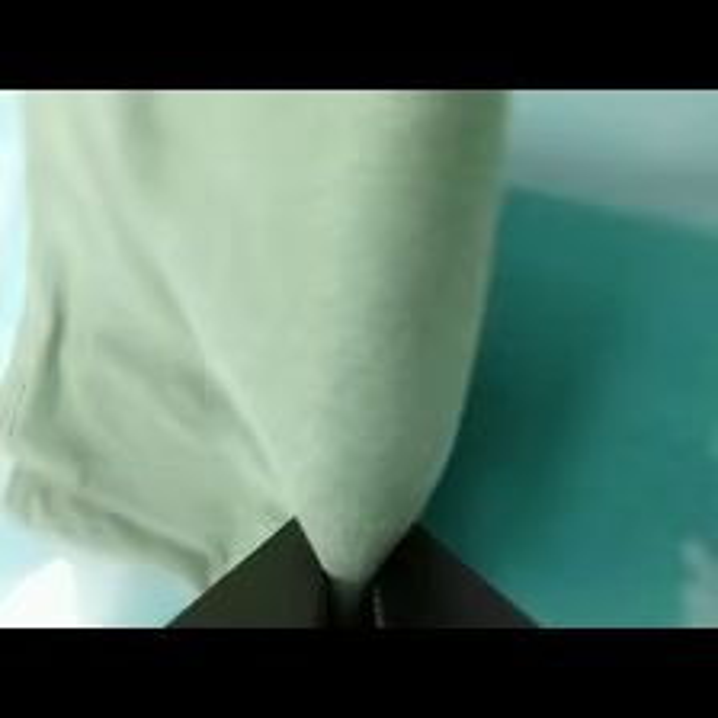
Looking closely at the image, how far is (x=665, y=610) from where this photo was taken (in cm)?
19.1

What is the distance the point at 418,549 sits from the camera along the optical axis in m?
0.131

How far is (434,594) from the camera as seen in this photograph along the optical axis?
0.113m

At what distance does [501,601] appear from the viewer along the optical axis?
0.367 ft

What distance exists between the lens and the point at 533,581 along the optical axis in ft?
0.690

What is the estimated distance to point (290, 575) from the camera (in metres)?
0.121

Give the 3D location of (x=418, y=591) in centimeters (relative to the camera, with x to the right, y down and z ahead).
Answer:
(1.7, 3.0, 11.5)

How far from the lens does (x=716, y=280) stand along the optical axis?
0.180 m

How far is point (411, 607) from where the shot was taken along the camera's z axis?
0.361 feet

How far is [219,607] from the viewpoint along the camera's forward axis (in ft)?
0.362

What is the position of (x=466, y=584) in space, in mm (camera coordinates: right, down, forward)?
(25, 30, 117)
